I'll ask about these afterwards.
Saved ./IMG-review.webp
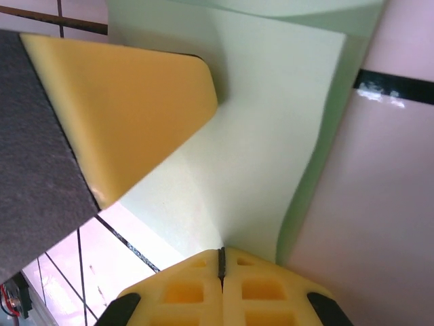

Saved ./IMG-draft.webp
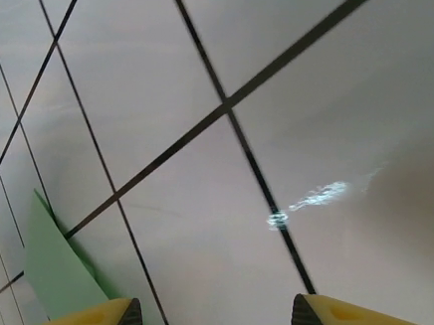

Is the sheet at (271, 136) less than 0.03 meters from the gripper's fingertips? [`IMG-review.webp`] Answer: No.
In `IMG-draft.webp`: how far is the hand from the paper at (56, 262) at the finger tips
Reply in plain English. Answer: It measures 0.246 meters.
